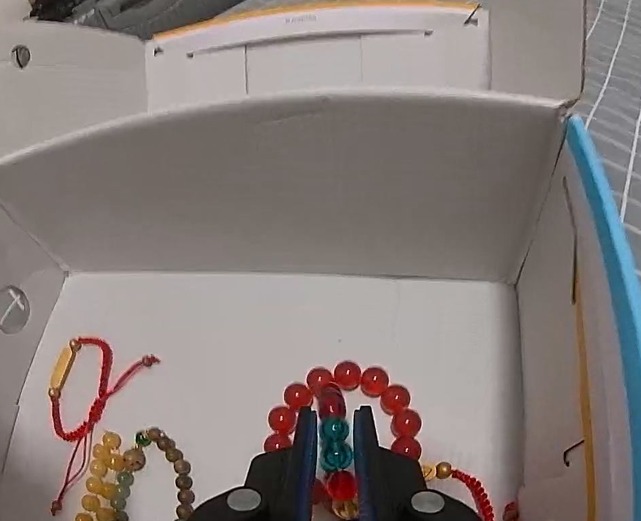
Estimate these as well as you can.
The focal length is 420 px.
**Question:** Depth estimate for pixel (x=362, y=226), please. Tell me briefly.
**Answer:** Pixel (x=362, y=226) is at a depth of 20.5 centimeters.

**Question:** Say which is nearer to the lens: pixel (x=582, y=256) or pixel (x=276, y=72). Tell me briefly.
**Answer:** Of pixel (x=582, y=256) and pixel (x=276, y=72), the shallower in depth is pixel (x=582, y=256).

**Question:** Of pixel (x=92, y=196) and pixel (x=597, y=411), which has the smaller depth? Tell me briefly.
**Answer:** Of pixel (x=92, y=196) and pixel (x=597, y=411), the lower depth value goes to pixel (x=597, y=411).

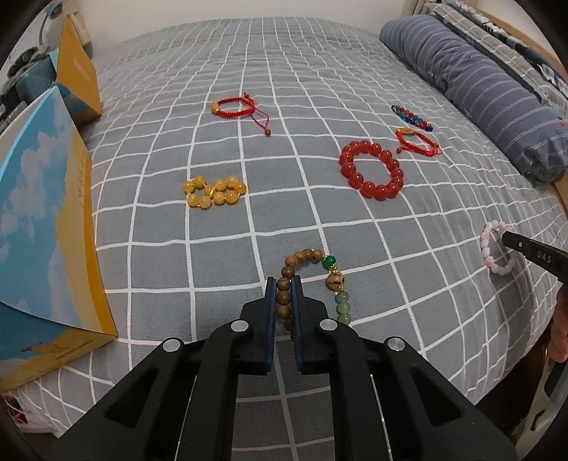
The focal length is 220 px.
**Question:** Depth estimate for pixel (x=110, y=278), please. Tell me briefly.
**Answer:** Pixel (x=110, y=278) is at a depth of 12.5 centimeters.

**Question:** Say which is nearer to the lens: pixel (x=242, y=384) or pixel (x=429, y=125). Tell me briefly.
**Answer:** Of pixel (x=242, y=384) and pixel (x=429, y=125), the shallower in depth is pixel (x=242, y=384).

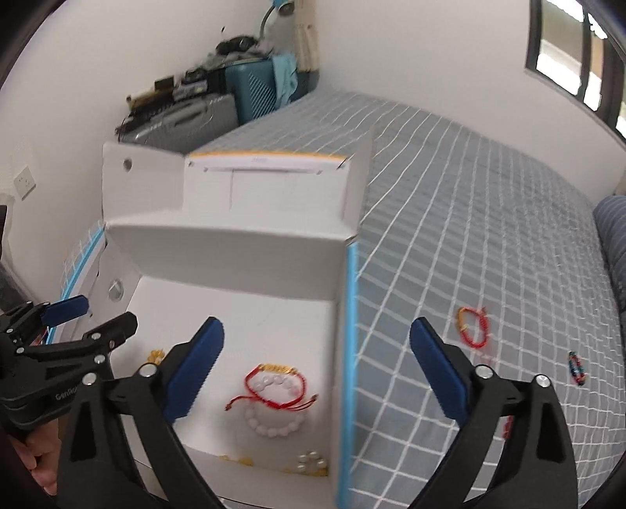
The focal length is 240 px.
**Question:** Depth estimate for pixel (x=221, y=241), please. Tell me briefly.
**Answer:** Pixel (x=221, y=241) is at a depth of 23.9 centimeters.

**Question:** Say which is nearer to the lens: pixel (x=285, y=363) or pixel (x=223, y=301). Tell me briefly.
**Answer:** Of pixel (x=285, y=363) and pixel (x=223, y=301), the shallower in depth is pixel (x=285, y=363).

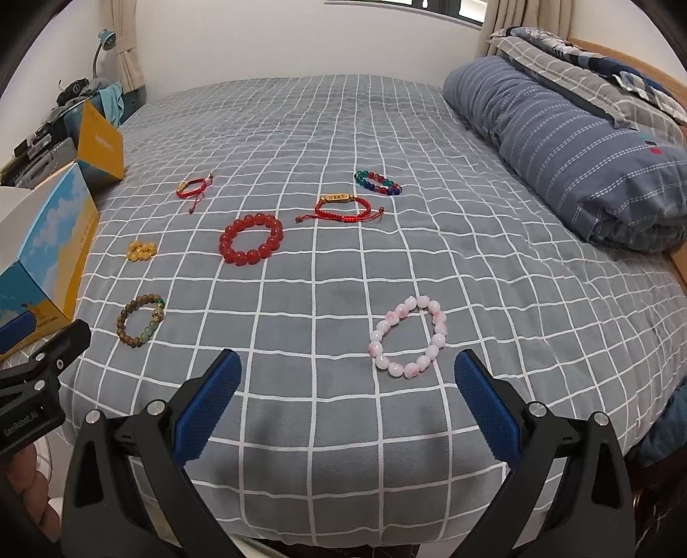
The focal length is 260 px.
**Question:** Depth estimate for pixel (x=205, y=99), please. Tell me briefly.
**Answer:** Pixel (x=205, y=99) is at a depth of 75.5 centimeters.

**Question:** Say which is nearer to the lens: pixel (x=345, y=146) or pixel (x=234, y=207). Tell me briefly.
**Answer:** Of pixel (x=345, y=146) and pixel (x=234, y=207), the shallower in depth is pixel (x=234, y=207).

